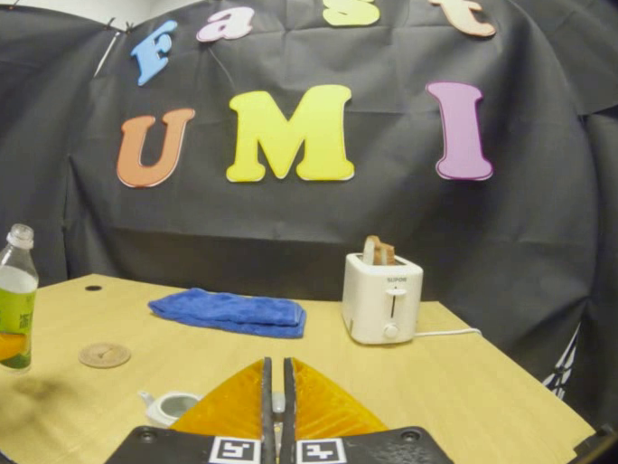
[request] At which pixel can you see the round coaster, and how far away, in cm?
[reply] (105, 355), 34.5 centimeters
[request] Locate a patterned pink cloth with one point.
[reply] I don't see a patterned pink cloth.
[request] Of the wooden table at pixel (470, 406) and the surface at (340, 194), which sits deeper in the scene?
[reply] That's the surface at (340, 194).
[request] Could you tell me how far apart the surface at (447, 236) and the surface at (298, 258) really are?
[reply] I'd say 39.2 centimeters.
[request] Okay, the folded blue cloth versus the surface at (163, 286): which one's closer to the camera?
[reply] The nearer one is the folded blue cloth.
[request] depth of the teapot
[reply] Close to 21.4 centimeters.
